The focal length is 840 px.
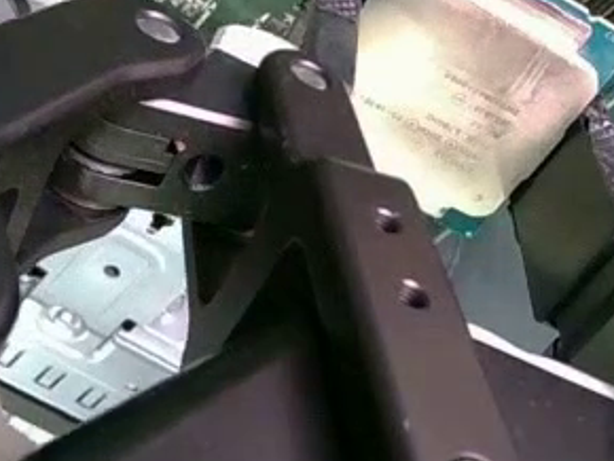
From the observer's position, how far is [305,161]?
9.2cm

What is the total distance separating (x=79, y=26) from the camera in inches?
3.85

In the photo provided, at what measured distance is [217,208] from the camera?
0.358 feet

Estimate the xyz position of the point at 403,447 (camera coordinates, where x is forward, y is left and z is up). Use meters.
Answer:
(0.064, -0.007, -0.016)

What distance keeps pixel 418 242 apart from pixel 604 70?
0.073 m

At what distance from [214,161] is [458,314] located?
0.042 meters

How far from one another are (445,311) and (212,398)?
2.3 cm

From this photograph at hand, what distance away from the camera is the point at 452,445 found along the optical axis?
6.5 cm

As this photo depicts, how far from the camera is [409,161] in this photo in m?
0.153

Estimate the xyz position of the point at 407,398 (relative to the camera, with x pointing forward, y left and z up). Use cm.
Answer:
(6.7, -0.8, -1.3)

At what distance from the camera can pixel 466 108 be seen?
144 mm

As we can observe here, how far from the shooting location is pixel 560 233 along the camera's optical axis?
0.139 m

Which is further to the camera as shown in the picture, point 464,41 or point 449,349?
point 464,41

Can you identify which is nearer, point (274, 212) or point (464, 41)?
point (274, 212)

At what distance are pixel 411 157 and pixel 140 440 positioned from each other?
0.322ft

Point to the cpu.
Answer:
[477, 51]

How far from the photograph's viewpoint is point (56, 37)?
0.309 feet

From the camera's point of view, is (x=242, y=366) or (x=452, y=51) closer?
(x=242, y=366)
